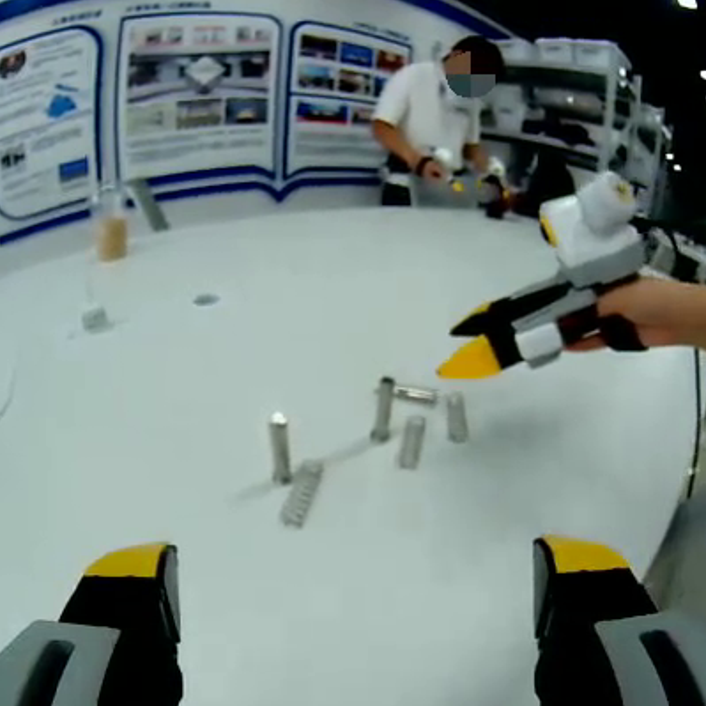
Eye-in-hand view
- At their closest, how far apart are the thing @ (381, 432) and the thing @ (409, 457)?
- approx. 0.011 m
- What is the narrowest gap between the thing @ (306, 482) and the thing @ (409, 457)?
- approx. 0.060 m
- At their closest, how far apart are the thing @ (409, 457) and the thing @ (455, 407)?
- approx. 0.019 m
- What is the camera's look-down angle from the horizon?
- approx. 31°
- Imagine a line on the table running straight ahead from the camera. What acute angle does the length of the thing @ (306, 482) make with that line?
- approx. 13°
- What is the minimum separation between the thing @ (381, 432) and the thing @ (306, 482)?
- approx. 0.049 m
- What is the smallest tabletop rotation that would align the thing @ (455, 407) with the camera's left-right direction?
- approx. 84°
